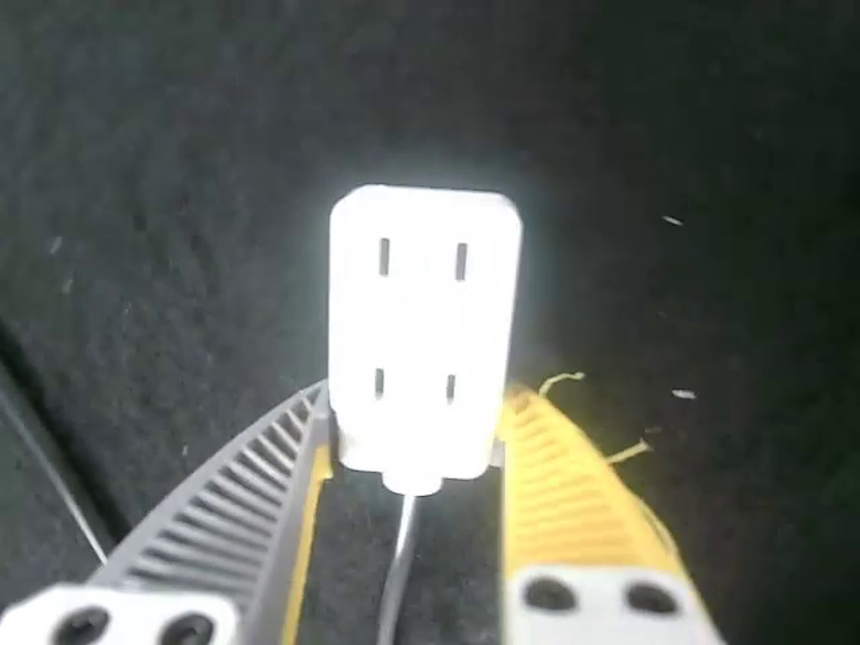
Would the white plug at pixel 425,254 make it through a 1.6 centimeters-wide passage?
Nope.
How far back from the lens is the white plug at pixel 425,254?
0.100 meters, roughly.
